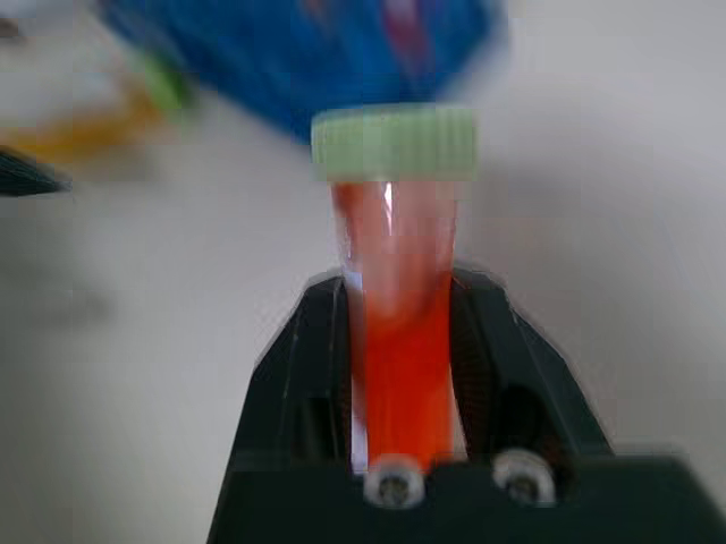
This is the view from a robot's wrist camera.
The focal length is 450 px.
The range from the camera to pixel 317,138 is 3.2 inches.
The distance from the camera to pixel 300,365 comes out to 2.7 inches.
From where the picture was taken, pixel 369,126 is about 3.0 inches away.
Pixel 439,247 lies at roughly 3.3 inches from the camera.
The estimated distance from pixel 300,365 to pixel 317,138 is 1.6 inches.
